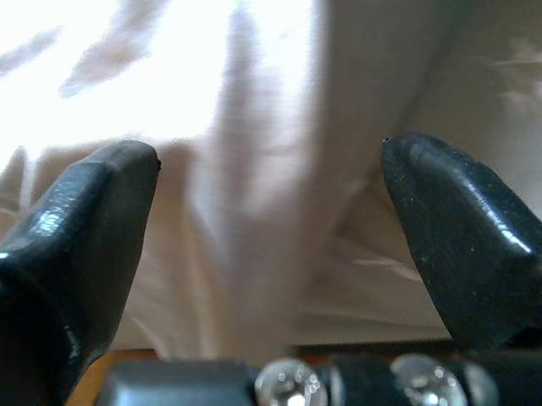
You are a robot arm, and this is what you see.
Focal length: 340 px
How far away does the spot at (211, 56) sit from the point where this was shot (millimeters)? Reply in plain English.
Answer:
The spot at (211, 56) is at a depth of 105 mm.
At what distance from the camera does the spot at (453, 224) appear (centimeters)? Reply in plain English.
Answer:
The camera sees the spot at (453, 224) at a depth of 6.7 cm.
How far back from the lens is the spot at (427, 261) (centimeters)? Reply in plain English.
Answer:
From the viewpoint of this photo, the spot at (427, 261) is 7.8 cm away.
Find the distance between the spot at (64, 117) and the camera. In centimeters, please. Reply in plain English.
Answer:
The estimated depth of the spot at (64, 117) from the camera is 11.0 cm.
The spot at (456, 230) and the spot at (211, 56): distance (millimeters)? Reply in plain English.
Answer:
From the spot at (456, 230) to the spot at (211, 56) it is 85 mm.
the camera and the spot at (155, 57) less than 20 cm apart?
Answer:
Yep
